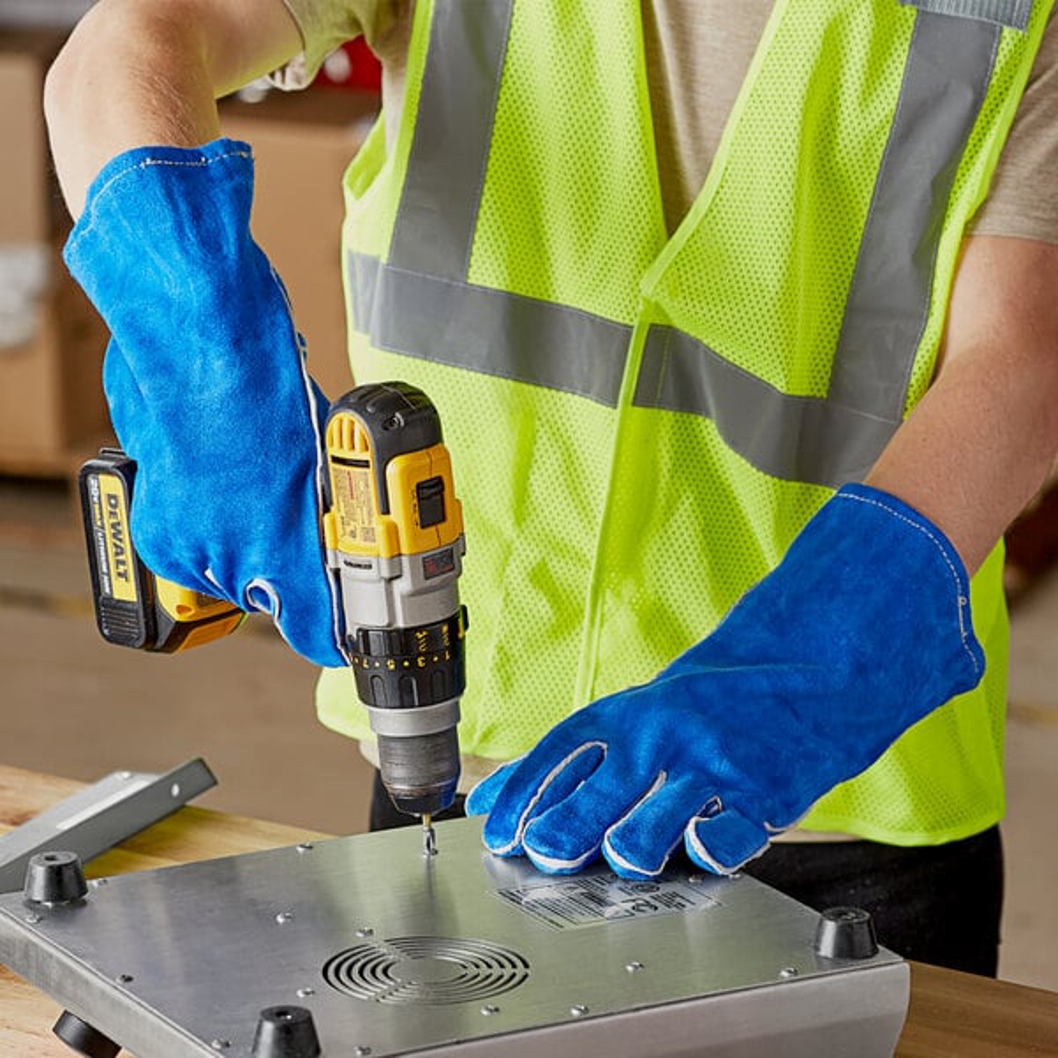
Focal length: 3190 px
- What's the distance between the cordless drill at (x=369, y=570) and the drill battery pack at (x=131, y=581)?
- Approximately 22 centimeters.
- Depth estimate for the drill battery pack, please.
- 171 centimeters from the camera.
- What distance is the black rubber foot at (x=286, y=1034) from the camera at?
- Roughly 138 centimeters from the viewpoint.
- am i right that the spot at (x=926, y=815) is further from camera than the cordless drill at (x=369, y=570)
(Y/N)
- Y
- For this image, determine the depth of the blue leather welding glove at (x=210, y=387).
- 157 centimeters, roughly.
